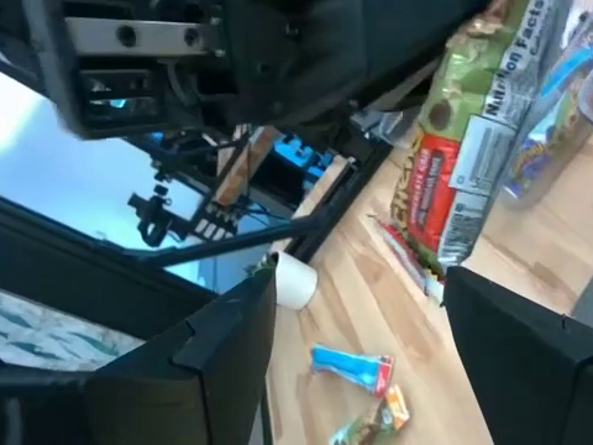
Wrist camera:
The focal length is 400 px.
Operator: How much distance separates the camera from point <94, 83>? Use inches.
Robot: 5 inches
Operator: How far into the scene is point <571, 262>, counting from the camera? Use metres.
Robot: 0.30 metres
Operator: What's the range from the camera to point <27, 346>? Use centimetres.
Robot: 252 centimetres
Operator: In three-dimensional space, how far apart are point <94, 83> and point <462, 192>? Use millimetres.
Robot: 111 millimetres
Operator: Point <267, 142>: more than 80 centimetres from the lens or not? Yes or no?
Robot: Yes
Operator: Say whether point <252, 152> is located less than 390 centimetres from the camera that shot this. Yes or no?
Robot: Yes
